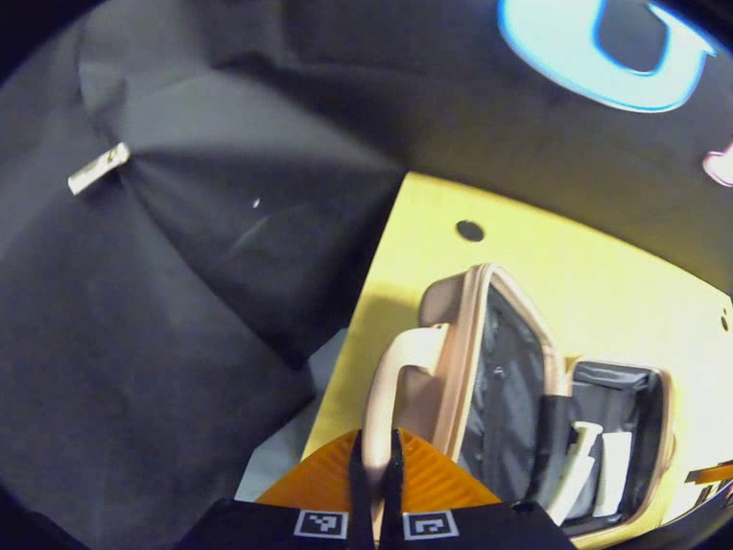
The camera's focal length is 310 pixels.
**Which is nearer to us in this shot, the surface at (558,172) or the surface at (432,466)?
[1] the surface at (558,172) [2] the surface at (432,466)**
2

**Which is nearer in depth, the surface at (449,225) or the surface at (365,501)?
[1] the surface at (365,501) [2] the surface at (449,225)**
1

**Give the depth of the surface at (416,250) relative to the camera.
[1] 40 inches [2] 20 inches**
2

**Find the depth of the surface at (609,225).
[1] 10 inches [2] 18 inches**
2

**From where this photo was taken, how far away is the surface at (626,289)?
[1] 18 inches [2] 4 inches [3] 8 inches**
1

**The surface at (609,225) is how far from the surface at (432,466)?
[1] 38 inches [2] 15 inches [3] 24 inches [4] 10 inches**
3

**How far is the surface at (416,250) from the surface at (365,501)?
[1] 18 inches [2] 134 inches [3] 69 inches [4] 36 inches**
1

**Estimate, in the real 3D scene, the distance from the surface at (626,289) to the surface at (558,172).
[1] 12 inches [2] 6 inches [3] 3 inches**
1

